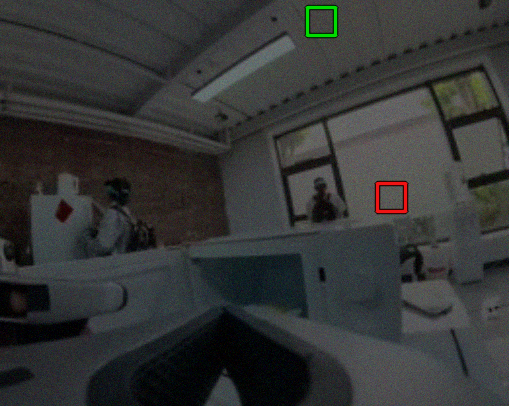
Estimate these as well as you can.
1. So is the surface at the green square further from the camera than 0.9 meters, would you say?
yep
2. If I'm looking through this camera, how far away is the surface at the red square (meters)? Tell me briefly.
It's roughly 2.67 meters from the lens.
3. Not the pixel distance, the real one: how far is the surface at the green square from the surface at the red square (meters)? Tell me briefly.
Roughly 2.21 meters in a straight line.
